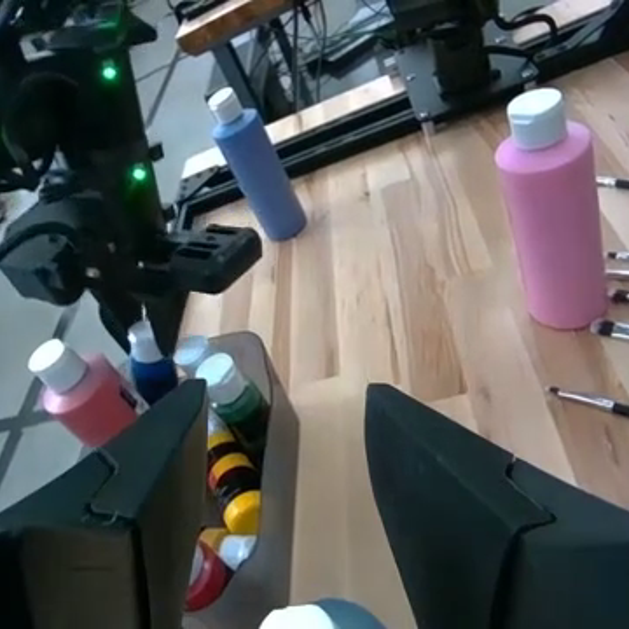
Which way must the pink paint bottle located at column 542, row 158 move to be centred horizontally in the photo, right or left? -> Left
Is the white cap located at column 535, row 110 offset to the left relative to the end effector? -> No
